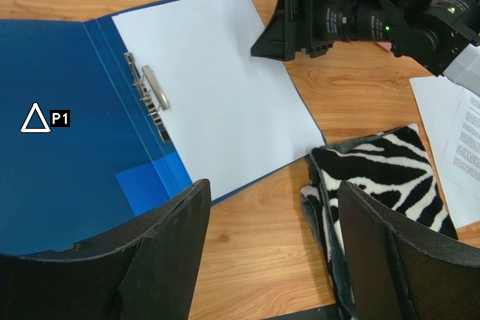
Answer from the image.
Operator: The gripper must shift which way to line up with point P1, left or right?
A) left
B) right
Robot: A
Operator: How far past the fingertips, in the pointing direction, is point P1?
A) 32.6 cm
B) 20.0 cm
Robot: B
